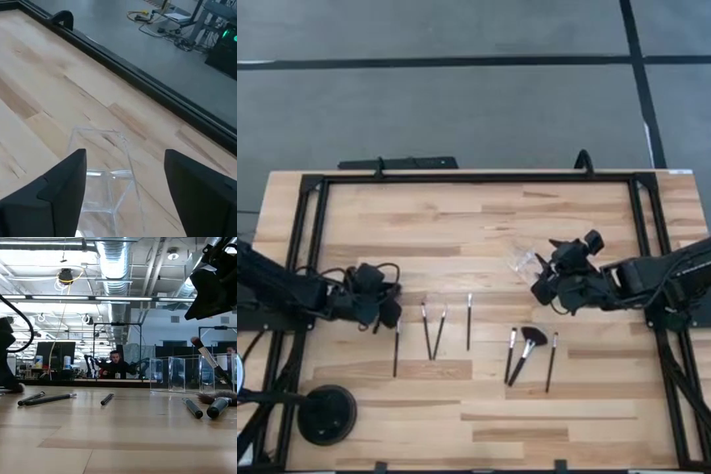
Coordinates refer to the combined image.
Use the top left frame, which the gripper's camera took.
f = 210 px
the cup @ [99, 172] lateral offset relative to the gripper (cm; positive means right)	-1.8
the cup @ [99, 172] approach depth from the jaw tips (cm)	14.6
